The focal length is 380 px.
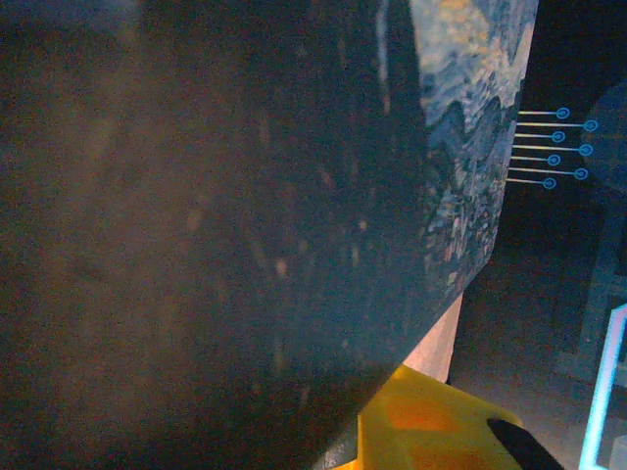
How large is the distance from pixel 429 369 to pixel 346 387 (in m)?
0.452

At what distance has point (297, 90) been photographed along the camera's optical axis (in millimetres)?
46

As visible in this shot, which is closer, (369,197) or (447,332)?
(369,197)

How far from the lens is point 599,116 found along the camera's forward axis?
0.566m

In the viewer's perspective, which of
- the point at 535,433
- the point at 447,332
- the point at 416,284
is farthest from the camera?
the point at 535,433

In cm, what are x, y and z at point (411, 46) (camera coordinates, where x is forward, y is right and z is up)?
(6.2, 1.6, 3.1)

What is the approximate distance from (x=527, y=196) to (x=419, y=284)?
0.627 meters

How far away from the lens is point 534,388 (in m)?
0.600

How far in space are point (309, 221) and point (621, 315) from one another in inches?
26.71

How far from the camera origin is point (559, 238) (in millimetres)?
588

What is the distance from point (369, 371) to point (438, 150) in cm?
4.6

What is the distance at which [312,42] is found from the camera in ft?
0.151

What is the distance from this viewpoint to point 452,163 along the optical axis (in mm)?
84

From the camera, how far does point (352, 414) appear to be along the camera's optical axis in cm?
6.6

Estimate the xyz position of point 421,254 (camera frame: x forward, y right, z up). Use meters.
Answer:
(0.080, 0.023, -0.004)

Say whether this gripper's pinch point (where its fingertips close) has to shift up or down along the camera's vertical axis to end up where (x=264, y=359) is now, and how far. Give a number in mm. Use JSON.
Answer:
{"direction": "up", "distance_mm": 18}

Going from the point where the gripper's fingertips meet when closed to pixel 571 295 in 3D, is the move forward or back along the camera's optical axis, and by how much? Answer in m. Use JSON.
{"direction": "forward", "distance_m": 0.485}

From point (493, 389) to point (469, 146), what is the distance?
2.168ft

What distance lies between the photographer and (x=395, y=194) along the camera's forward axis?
67 mm

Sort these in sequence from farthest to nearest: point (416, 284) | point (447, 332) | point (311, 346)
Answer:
1. point (447, 332)
2. point (416, 284)
3. point (311, 346)

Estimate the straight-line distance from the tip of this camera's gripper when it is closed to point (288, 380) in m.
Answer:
0.043

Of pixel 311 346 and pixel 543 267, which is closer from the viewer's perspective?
pixel 311 346

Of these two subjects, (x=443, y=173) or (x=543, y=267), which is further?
(x=543, y=267)

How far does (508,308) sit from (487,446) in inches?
25.42

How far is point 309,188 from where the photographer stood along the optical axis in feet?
0.165

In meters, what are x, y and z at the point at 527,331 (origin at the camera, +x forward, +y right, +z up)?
(0.607, 0.344, -0.156)

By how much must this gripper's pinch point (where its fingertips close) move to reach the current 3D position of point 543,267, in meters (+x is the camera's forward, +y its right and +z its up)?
(0.506, 0.363, -0.018)
